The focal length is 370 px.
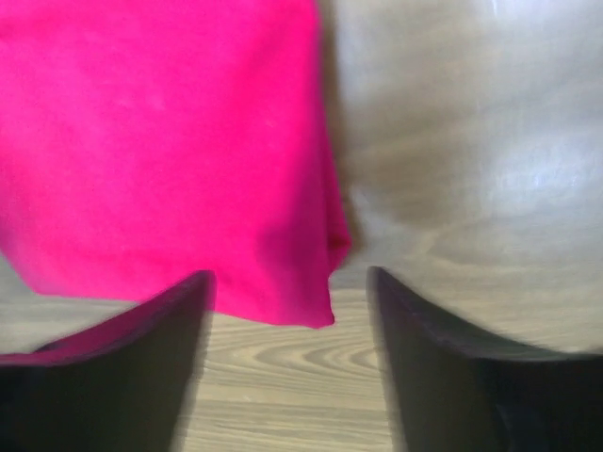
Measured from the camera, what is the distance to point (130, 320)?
92mm

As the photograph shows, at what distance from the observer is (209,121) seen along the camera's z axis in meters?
0.18

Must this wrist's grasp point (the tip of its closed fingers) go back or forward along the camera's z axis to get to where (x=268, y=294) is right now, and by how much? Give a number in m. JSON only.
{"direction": "forward", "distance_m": 0.056}

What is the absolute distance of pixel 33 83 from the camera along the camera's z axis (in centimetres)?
20.4

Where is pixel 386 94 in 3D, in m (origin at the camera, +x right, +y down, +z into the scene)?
(0.035, -0.056, 0.155)

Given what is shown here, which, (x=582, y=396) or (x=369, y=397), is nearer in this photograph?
(x=582, y=396)

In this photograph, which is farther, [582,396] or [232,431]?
[232,431]

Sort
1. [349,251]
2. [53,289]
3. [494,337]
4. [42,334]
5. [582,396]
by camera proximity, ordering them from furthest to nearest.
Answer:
[42,334]
[53,289]
[349,251]
[494,337]
[582,396]

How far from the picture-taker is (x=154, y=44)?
0.567 feet

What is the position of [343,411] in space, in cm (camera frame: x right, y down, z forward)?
(2.7, 12.1, 24.5)

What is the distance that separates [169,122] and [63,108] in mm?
70

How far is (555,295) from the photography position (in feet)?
0.56

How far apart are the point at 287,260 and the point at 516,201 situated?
10.9cm

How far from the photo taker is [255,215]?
0.630ft

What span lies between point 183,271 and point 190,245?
1.9 cm

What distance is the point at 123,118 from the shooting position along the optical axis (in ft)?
0.65

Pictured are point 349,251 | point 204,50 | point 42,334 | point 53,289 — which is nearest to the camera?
point 204,50

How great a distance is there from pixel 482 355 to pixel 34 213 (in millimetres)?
282

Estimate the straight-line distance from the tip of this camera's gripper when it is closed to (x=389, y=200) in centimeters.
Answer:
6.1

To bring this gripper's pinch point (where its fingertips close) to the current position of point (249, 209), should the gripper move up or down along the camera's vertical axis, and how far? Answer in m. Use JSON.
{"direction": "up", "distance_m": 0.029}

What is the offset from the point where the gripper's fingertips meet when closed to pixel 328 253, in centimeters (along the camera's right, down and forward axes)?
(1.7, -0.7, 3.5)

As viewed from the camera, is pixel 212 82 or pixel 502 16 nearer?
pixel 502 16

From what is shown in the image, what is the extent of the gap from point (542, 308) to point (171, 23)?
8.55 inches

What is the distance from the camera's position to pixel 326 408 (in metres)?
0.25

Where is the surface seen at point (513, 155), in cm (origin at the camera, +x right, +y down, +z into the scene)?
(8.6, -3.0, 15.1)

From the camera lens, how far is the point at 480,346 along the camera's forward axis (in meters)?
0.07

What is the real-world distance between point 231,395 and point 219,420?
3.6 centimetres
